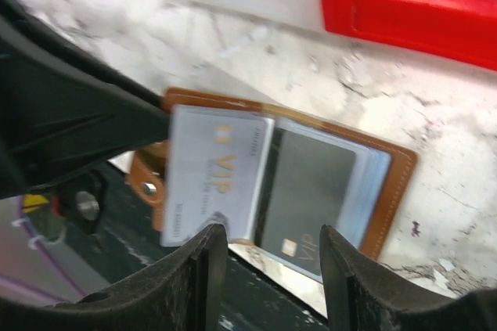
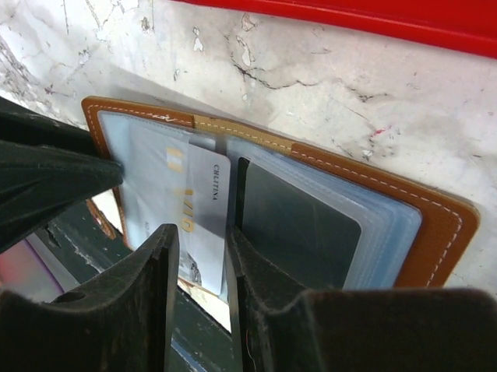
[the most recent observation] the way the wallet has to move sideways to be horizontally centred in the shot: left.
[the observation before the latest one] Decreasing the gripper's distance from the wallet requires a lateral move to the left.
